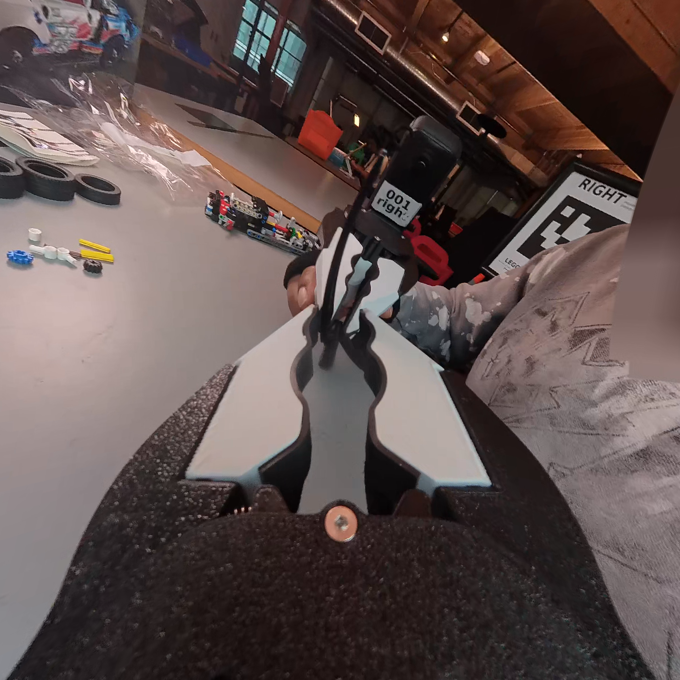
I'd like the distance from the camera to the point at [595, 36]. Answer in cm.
274.0
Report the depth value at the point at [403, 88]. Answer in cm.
492.5
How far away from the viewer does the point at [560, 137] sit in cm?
469.9
